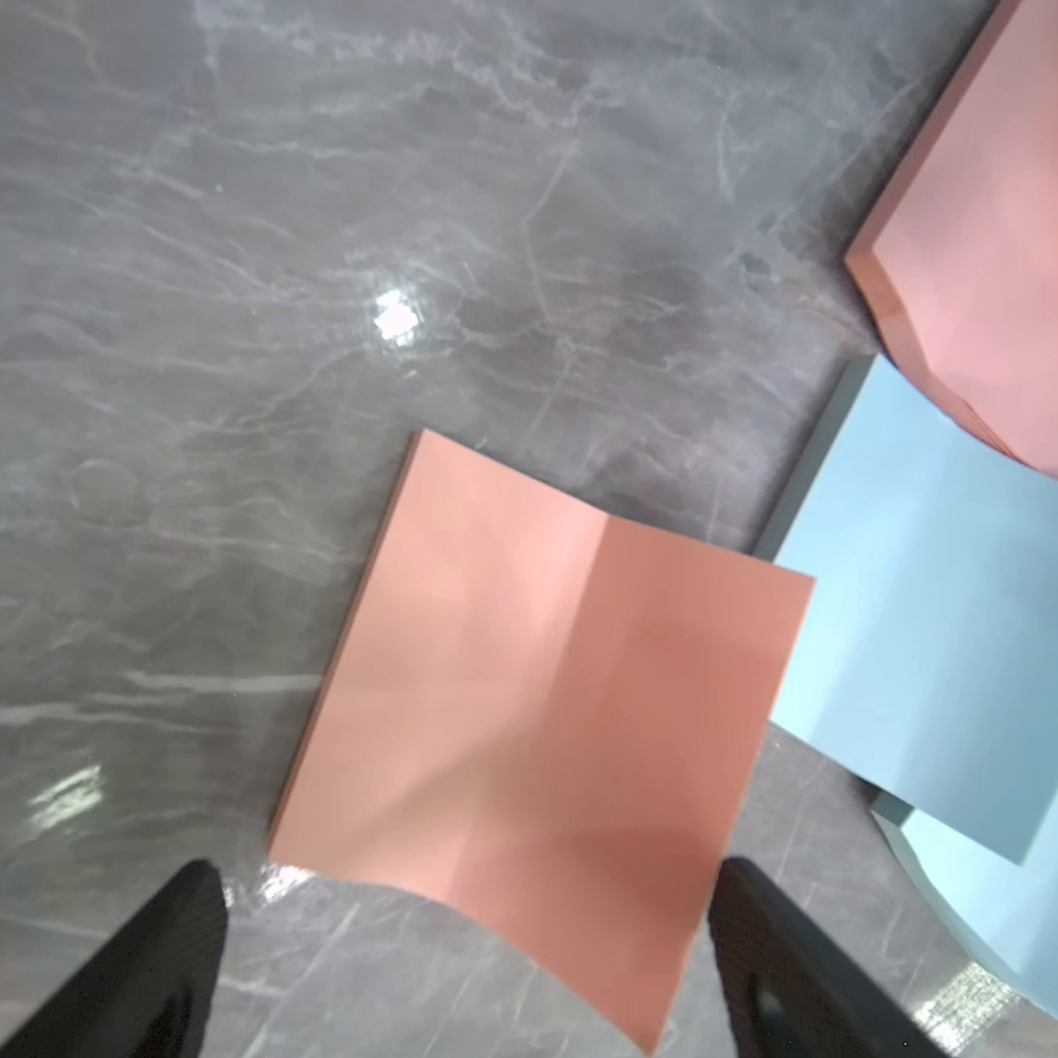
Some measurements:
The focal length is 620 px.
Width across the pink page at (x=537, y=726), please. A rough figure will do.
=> The pink page at (x=537, y=726): about 0.07m.
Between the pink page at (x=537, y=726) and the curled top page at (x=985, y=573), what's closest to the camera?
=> the pink page
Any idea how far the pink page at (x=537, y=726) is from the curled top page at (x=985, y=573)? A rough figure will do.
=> About 0.11m apart.
